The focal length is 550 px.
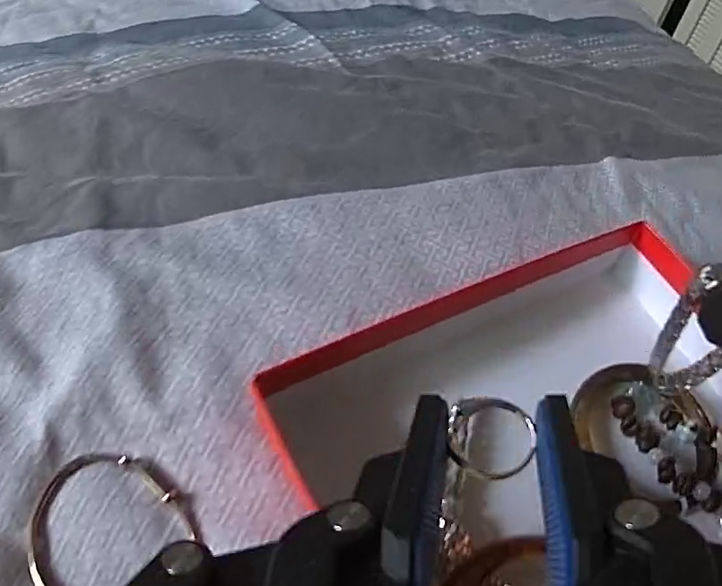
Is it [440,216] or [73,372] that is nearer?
[73,372]

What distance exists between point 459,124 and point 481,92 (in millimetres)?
53

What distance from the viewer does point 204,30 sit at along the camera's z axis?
1.308 feet

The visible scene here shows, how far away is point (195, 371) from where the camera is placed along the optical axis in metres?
0.216

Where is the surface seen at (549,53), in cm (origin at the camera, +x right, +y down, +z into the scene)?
(16.8, -22.6, 45.7)

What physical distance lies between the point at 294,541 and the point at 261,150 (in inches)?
10.22

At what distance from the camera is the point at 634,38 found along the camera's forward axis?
1.745 feet

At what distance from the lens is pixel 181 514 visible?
0.602 feet

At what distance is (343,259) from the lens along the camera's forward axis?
0.852ft

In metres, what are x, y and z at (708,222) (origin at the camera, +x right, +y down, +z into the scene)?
(0.231, -0.047, 0.315)

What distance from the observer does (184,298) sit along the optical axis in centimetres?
23.7

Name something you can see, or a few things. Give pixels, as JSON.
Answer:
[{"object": "brown bead bracelet", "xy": [682, 453]}, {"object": "gold bangle", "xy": [596, 391]}, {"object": "large silver ring", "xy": [99, 525]}]

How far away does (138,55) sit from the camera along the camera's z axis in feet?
1.199

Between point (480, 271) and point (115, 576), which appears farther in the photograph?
point (480, 271)

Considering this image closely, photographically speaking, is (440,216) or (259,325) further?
(440,216)

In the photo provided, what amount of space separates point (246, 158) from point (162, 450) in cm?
16.7

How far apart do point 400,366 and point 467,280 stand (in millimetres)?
66

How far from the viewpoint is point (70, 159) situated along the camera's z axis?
11.19 inches
